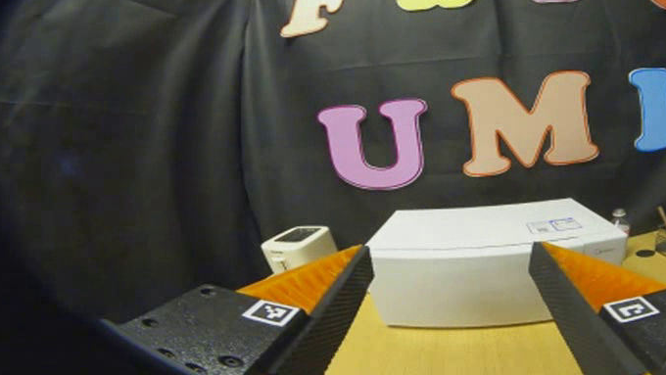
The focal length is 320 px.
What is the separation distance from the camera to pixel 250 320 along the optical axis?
0.078 m

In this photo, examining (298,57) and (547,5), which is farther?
(298,57)

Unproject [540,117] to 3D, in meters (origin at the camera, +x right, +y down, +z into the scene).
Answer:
(0.443, -0.164, 0.549)

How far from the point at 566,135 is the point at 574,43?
10.05 inches

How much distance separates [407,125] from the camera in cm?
68.2

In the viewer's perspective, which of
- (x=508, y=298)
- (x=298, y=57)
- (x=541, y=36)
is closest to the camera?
(x=508, y=298)

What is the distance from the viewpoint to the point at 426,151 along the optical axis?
68.1cm

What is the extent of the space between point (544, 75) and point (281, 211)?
2.574 ft

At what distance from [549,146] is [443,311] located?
0.478 meters

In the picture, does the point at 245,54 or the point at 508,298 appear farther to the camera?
the point at 245,54

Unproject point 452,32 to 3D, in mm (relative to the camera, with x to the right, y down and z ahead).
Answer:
(255, -401, 590)

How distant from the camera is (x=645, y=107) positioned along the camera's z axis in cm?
42.0

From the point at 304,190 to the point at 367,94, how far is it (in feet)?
1.068

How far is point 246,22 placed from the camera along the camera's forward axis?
2.781ft

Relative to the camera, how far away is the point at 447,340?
39.0cm

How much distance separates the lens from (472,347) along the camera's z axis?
1.167ft

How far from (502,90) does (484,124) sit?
0.322 ft

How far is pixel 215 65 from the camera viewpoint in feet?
2.718

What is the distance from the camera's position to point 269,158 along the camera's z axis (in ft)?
2.799

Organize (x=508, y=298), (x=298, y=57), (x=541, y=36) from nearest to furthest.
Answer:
(x=508, y=298)
(x=541, y=36)
(x=298, y=57)

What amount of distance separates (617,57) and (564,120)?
9.49 inches

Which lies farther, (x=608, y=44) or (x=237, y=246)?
(x=237, y=246)

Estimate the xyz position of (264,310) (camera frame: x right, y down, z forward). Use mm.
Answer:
(-23, 40, 84)
